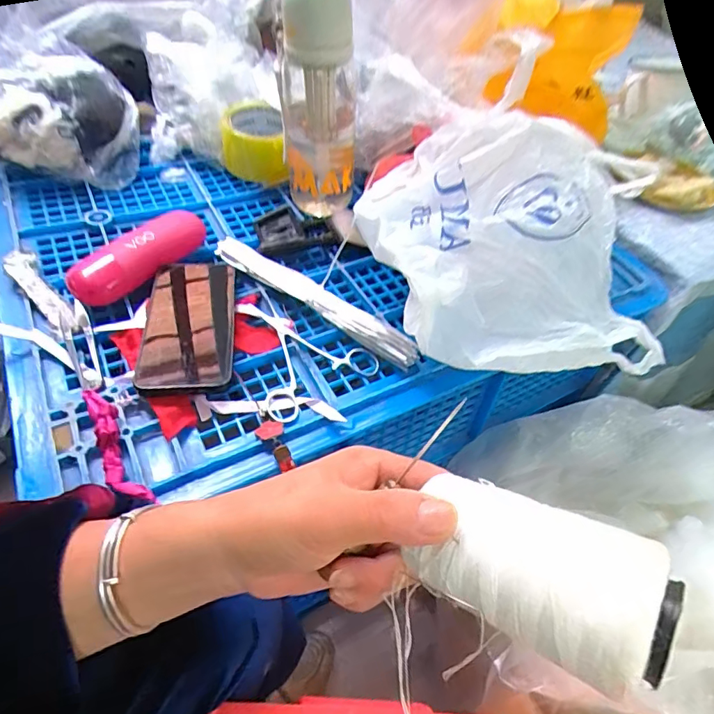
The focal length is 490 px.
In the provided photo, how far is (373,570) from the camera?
0.782ft

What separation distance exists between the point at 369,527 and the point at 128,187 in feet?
1.843

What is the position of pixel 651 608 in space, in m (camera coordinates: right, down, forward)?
(0.098, 0.084, 0.163)

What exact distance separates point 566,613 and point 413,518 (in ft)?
0.205

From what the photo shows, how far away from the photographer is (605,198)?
0.432 meters

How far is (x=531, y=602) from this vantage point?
0.590 feet

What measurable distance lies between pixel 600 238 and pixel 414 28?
302mm

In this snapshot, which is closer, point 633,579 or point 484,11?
point 633,579

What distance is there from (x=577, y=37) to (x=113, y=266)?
574mm

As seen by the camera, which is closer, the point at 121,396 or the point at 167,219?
the point at 121,396

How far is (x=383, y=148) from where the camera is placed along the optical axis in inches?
22.47

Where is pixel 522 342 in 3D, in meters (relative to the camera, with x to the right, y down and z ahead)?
(0.149, -0.013, 0.439)

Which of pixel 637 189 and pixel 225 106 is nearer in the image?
pixel 637 189

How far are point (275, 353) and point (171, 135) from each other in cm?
37.3

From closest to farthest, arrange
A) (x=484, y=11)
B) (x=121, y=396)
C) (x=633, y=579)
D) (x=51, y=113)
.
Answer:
(x=633, y=579) → (x=121, y=396) → (x=484, y=11) → (x=51, y=113)

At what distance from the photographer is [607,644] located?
6.42 inches

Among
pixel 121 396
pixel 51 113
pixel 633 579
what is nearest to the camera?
pixel 633 579

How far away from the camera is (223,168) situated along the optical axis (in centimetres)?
66.6

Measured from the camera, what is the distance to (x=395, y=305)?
0.517 meters

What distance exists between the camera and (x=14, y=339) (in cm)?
42.8

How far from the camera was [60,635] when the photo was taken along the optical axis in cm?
28.9

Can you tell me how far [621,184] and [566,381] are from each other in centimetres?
24.0

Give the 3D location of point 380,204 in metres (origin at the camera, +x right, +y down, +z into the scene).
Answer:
(0.022, -0.146, 0.467)
